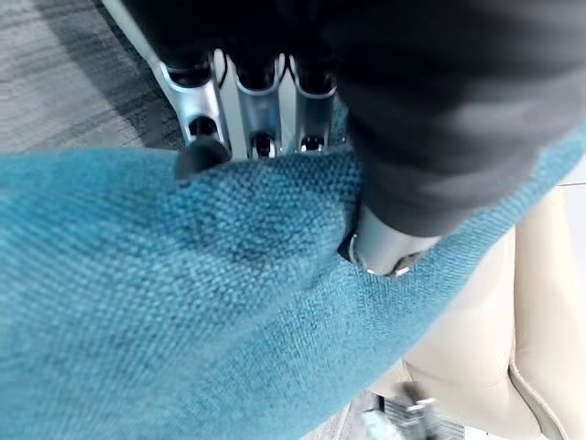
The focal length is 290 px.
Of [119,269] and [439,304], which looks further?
[439,304]

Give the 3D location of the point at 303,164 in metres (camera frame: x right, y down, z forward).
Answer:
(0.001, -0.021, 0.083)

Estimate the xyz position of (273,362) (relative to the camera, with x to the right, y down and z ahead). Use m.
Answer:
(-0.010, 0.048, 0.109)

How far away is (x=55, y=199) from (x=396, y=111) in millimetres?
80

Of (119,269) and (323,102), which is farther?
(323,102)

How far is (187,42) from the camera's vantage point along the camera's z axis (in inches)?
2.91

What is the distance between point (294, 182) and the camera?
0.270ft

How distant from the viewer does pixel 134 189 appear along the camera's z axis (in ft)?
0.248

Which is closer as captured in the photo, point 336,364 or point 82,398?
point 82,398

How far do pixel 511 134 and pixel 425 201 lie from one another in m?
0.021

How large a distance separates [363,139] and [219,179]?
39 mm

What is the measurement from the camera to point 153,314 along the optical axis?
0.258 ft

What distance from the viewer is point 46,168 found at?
74mm

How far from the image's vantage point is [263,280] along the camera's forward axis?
84 mm

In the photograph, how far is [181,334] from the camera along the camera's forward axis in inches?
3.31

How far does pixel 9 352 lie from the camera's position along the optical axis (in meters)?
0.069
